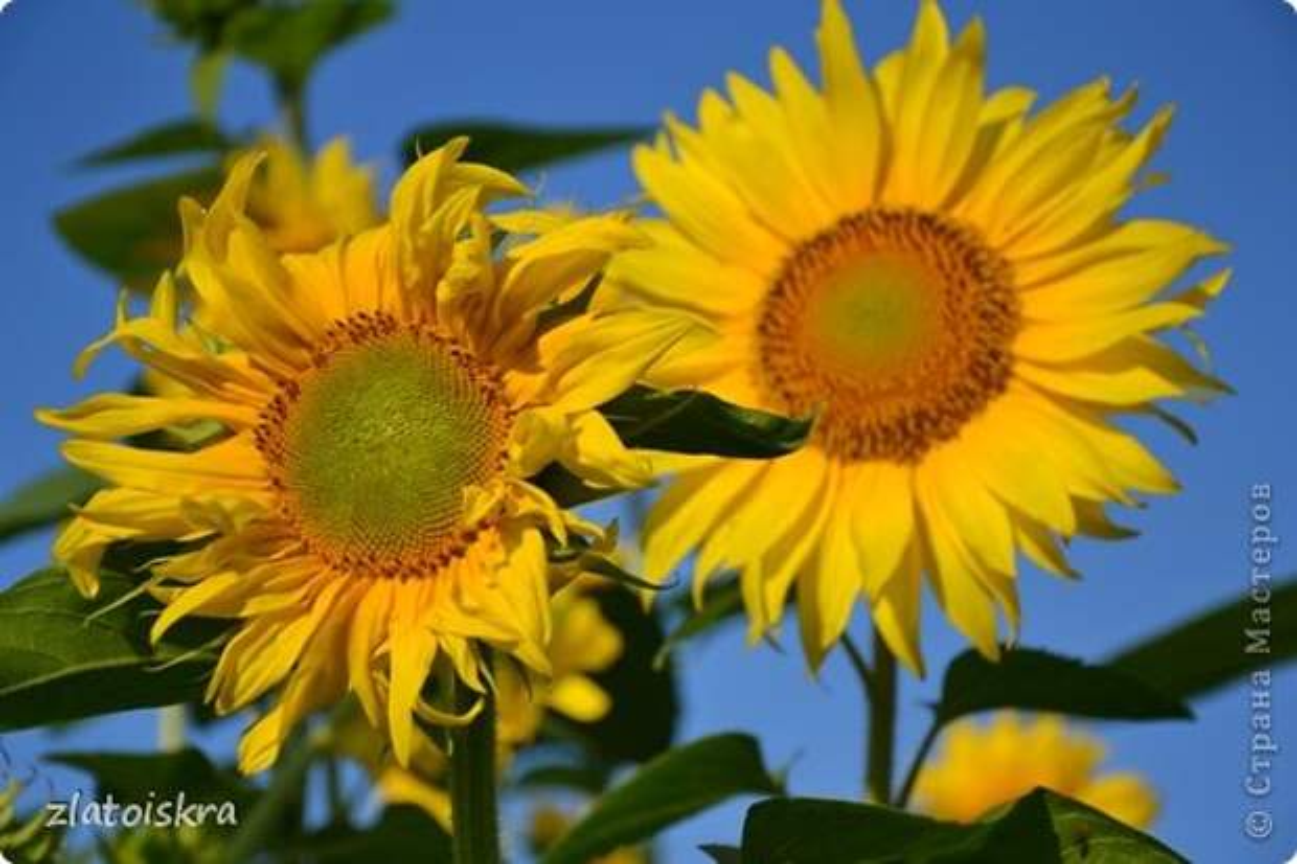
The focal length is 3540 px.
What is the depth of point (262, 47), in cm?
173.3
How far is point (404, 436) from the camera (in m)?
1.038
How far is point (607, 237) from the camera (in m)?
1.015
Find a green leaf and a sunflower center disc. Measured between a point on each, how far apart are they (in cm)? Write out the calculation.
Green leaf: at (1051, 689), depth ≈ 123.1 cm
Sunflower center disc: at (890, 333), depth ≈ 131.7 cm
Offset across the image ≈ 13.6 cm
Depth offset = 131.7 − 123.1 = 8.6 cm
Distance = √(offset across the image² + depth offset²) = √(13.6² + 8.6²) = 16.1 cm
